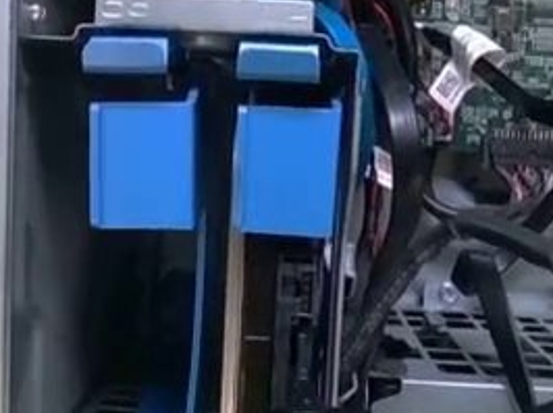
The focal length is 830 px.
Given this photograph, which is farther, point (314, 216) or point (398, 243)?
point (398, 243)

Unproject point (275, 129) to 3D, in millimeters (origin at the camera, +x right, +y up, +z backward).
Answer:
(0, 15, -165)

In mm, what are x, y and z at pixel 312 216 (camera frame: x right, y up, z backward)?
(7, -2, -167)

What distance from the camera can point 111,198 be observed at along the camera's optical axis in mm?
166

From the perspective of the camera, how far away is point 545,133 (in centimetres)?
29.8

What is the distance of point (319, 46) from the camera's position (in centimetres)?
16.5

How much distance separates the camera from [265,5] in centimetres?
16.3

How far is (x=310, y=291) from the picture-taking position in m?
0.174

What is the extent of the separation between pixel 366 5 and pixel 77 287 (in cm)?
11.1

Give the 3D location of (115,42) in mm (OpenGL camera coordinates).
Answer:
(-31, 32, -159)

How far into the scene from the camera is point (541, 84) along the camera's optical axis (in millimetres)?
299

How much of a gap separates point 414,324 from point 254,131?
149mm

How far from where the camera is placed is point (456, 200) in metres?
0.308

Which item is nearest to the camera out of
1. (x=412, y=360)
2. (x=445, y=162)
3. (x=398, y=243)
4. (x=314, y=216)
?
(x=314, y=216)

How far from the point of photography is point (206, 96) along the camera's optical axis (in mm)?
173

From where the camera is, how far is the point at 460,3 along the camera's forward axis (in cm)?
29.5

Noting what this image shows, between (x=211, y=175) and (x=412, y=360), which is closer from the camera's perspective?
(x=211, y=175)

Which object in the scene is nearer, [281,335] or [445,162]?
[281,335]

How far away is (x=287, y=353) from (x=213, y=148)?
0.153 ft

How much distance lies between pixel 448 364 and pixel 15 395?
0.425 ft

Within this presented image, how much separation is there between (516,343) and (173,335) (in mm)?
136

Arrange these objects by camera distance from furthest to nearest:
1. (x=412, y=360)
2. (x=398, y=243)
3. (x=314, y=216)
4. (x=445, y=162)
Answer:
1. (x=445, y=162)
2. (x=412, y=360)
3. (x=398, y=243)
4. (x=314, y=216)

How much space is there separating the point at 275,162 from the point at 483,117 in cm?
15.6
